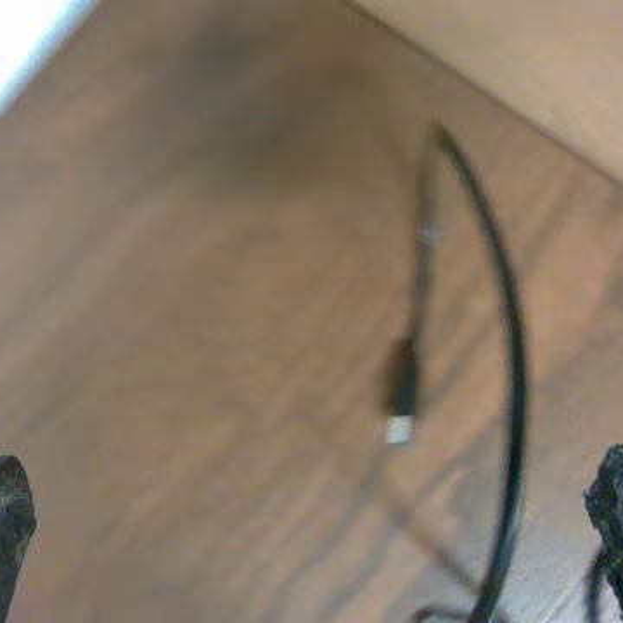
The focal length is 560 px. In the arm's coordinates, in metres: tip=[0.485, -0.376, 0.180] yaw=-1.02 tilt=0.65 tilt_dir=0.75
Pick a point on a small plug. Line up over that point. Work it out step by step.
Small plug: pixel (405, 364)
Where the gripper would land: (356, 458)
Offset right in the image ≈ 0.025 m
Offset up in the image ≈ 0.046 m
Image right, in the arm's axes = (cos(yaw), sin(yaw)) = (cos(-1.02), sin(-1.02)) = (0.523, -0.852)
Image up, in the arm's axes = (-sin(yaw), cos(yaw)) = (0.852, 0.523)
Move = offset right · image right + offset up · image up = 0.025 · (0.523, -0.852) + 0.046 · (0.852, 0.523) = (0.052, 0.003) m
New position = tip + move = (0.485, -0.376) + (0.052, 0.003) = (0.537, -0.373) m
Length of the move = √(0.052² + 0.003²) = 0.052 m
Lined up before moving (within 0.02 m)? 0.052 ≥ 0.02, so no
